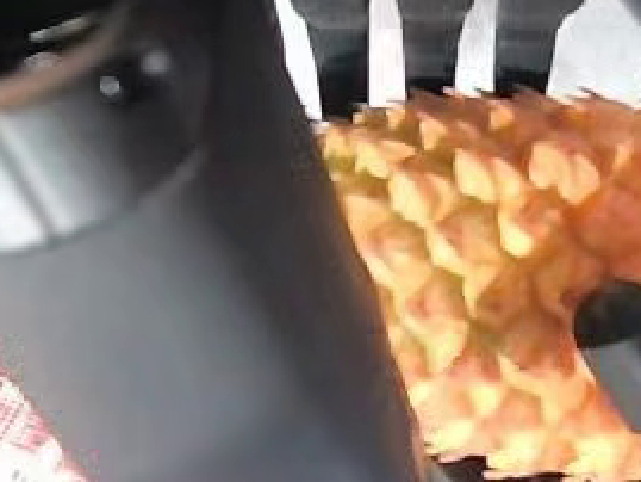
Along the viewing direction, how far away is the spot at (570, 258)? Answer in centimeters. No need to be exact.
It's about 14 cm away.

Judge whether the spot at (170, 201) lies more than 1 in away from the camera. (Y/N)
Y

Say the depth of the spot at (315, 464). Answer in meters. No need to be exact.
Somewhere near 0.08 m.

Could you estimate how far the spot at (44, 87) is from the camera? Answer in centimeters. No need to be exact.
5 cm from the camera.

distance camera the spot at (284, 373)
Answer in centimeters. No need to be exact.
That's 7 cm.

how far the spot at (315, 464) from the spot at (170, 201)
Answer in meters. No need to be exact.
Around 0.03 m.

